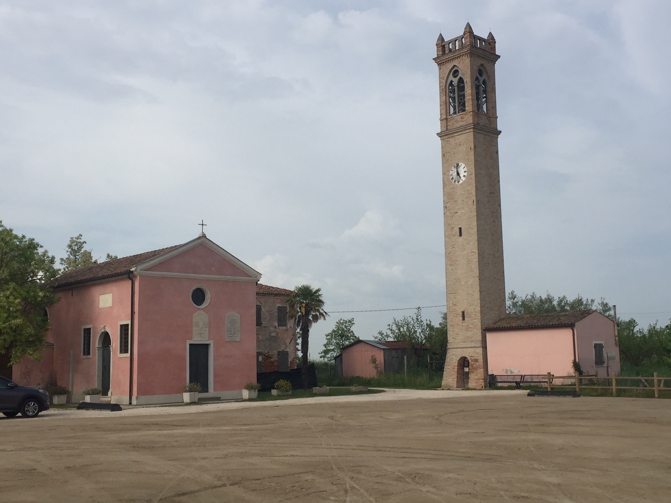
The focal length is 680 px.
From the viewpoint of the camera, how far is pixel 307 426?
1683 centimetres

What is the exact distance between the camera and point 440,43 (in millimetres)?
40812

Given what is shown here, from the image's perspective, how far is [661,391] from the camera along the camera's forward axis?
87.4 feet

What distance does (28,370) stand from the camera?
32.3m

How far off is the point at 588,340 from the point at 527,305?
36.9 meters

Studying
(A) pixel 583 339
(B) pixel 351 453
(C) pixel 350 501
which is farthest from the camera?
(A) pixel 583 339

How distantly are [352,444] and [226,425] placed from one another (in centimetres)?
521

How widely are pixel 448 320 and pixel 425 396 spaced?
30.8 ft

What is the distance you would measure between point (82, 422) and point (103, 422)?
68cm

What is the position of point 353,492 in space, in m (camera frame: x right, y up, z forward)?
(0.23, -3.08, 8.65)

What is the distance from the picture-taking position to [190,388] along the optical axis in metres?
27.4

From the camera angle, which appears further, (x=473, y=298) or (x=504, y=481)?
(x=473, y=298)

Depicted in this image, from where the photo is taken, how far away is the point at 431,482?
9164 millimetres

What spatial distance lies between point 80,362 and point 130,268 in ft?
18.8

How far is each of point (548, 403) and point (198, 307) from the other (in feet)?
47.9

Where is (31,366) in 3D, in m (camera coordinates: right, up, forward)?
(-14.55, -5.51, 32.31)

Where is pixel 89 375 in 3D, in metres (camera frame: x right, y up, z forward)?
(-10.67, -5.39, 29.31)

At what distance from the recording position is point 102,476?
991 cm

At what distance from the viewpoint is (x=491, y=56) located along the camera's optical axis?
40.2 meters

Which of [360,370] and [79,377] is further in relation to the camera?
[360,370]

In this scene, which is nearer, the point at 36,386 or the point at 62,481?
the point at 62,481

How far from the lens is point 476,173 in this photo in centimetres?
3778

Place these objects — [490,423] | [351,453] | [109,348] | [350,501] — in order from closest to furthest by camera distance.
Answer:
1. [350,501]
2. [351,453]
3. [490,423]
4. [109,348]
